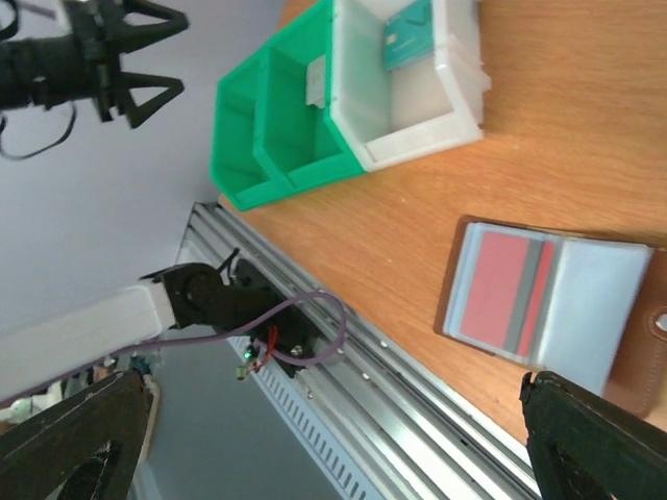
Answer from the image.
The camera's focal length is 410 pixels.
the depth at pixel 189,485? Somewhere near 627 mm.
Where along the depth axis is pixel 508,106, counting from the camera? I'd say 335 mm.
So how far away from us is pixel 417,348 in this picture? I'd estimate 370 mm.
